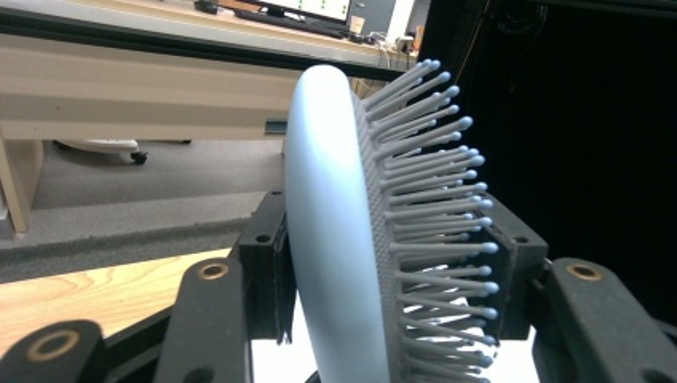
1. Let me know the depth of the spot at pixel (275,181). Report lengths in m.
around 1.776 m
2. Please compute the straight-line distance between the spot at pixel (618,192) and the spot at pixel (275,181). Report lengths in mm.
around 1380 mm
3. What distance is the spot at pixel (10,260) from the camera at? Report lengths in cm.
around 101.6 cm
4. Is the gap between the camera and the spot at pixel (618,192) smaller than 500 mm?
no
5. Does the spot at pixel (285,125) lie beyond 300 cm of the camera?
no
